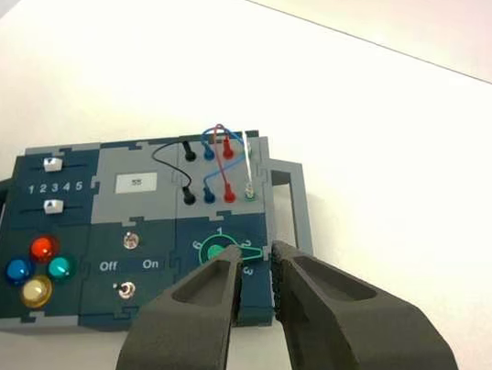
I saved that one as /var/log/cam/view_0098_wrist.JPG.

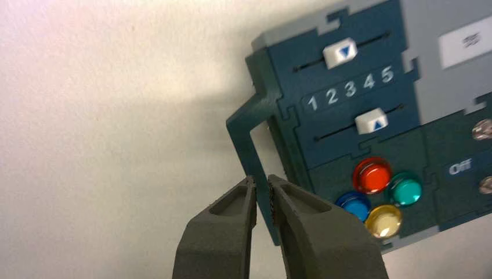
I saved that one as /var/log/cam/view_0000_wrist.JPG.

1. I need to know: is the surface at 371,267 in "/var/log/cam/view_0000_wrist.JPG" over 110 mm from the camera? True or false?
False
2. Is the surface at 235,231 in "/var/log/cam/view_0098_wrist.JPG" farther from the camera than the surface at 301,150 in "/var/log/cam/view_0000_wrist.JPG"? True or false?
True
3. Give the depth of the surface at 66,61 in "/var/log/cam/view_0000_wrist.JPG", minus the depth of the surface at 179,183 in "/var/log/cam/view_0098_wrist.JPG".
-201 mm
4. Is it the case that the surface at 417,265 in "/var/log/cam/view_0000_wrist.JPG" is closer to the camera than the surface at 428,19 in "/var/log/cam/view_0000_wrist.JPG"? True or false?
False
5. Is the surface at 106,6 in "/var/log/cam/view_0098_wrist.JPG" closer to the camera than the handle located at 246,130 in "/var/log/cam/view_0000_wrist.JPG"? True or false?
False
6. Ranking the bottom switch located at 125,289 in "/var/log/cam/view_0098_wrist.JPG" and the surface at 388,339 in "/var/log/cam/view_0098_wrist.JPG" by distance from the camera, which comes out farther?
The bottom switch located at 125,289 in "/var/log/cam/view_0098_wrist.JPG"
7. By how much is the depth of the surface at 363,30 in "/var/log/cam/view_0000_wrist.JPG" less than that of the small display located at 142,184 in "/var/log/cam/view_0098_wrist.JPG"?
275 mm
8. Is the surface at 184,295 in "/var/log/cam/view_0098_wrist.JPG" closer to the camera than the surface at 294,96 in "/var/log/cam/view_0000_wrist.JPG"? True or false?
True
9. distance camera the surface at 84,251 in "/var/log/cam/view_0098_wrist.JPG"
About 422 mm
